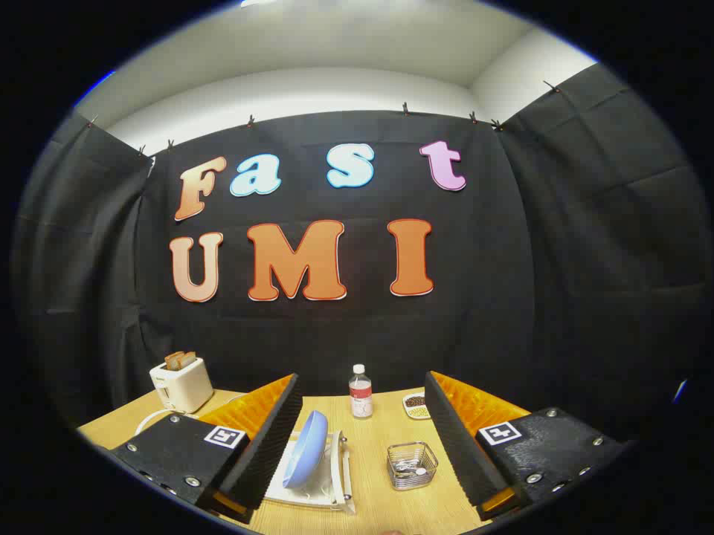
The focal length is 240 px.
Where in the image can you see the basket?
(413, 465)

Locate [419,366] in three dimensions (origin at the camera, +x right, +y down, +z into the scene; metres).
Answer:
(0.220, 0.401, 0.775)

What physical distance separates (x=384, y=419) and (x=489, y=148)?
1228 mm

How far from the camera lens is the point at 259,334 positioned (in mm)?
772

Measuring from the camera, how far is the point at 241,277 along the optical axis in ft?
2.57

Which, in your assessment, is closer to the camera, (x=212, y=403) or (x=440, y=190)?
(x=212, y=403)

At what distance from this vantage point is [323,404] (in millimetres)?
633

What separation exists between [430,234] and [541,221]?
0.48 metres

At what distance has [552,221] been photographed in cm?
68.2

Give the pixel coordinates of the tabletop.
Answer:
[369,506]

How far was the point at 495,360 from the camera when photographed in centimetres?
75.0

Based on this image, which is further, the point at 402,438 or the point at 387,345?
the point at 387,345

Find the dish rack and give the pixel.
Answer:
[317, 487]

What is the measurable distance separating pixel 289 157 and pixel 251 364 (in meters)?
0.90

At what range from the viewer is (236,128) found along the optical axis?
0.83 meters

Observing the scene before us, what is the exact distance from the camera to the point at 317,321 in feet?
2.56

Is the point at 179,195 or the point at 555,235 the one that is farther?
the point at 179,195

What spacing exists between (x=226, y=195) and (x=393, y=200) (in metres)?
0.63

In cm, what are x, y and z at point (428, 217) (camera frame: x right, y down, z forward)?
(25.1, -20.4, 81.4)

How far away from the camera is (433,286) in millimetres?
800
